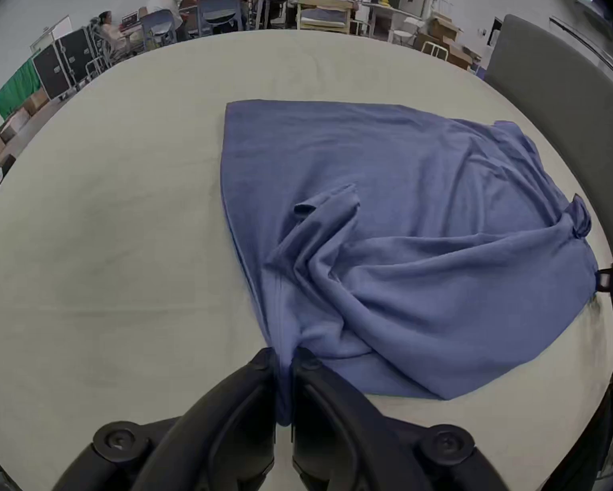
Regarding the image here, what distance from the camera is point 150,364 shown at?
123mm

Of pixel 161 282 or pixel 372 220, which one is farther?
pixel 372 220

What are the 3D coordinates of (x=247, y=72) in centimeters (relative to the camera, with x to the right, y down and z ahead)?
(-10.8, -34.6, 35.8)

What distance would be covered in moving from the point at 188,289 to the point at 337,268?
0.12m

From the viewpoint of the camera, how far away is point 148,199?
186 mm

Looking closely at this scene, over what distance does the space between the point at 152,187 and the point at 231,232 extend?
4.33 inches

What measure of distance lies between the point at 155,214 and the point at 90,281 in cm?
9.0

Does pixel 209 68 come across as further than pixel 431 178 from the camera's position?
Yes

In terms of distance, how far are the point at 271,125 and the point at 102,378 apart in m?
0.30

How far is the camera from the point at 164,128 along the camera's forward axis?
0.25 metres

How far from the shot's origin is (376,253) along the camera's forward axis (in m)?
0.19

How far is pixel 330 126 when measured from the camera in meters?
0.25

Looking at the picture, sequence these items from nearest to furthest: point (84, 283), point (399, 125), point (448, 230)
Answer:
point (84, 283), point (448, 230), point (399, 125)

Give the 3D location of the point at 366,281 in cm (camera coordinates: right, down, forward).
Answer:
(4.9, 2.9, 18.1)

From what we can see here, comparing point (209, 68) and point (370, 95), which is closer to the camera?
point (370, 95)

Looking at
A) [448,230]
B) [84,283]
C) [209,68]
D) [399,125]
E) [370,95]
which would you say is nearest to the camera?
[84,283]

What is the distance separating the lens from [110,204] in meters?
0.18

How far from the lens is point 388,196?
0.694 feet

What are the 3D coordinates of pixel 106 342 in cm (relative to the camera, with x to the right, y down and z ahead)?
(-15.7, 7.7, 12.1)

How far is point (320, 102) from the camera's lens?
0.27 metres

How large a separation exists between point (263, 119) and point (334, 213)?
164mm

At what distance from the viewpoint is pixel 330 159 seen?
0.22 m

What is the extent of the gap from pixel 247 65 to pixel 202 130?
287 millimetres
